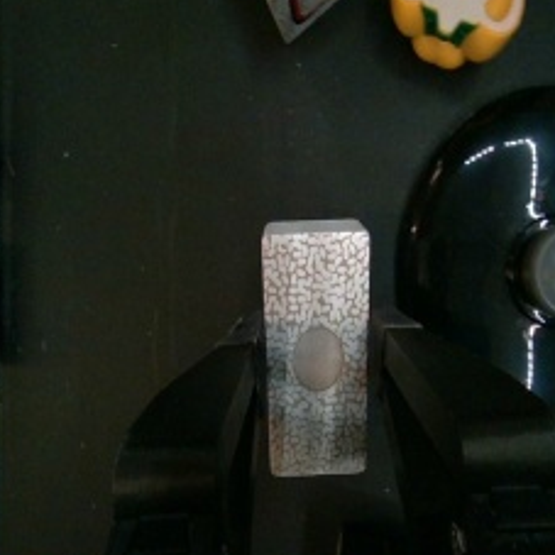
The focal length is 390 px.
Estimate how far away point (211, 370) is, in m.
0.098
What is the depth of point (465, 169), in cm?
16.8
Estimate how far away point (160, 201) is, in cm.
19.3
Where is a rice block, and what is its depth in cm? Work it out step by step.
Pixel: (316, 348)
Edge pixels: (267, 348), (365, 348)
Size in the image = 365 - 267 = 98 px
Real size: about 3.1 cm
Distance = focal length * real size / size in the image = 390 * 3.1 / 98 = 12.3 cm
